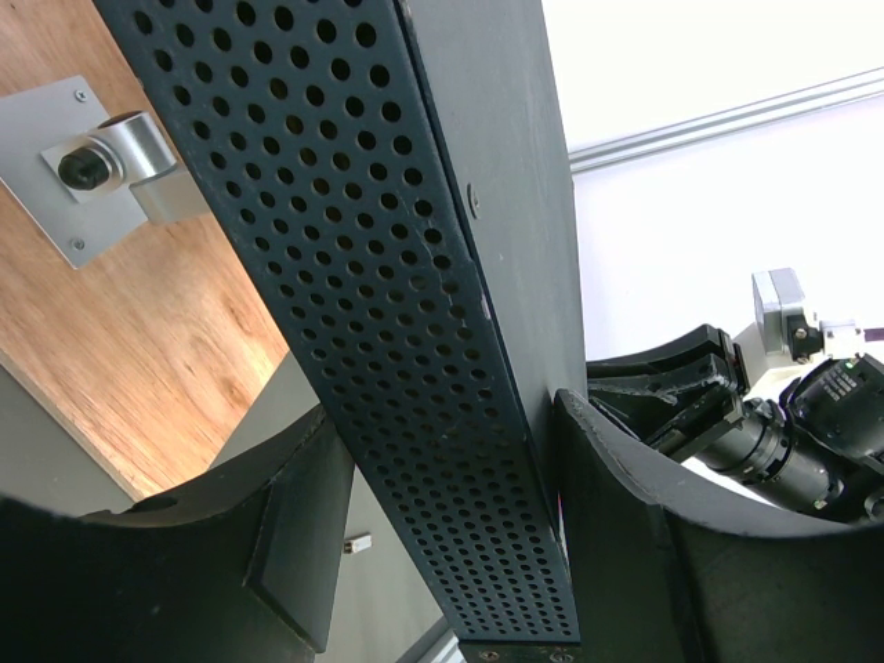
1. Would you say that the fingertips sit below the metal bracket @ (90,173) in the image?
Yes.
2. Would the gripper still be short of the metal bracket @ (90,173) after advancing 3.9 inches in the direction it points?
Yes
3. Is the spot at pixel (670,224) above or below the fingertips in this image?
The spot at pixel (670,224) appears above the fingertips in the image.
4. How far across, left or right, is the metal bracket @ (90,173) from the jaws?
For the metal bracket @ (90,173): 0.215 meters left.
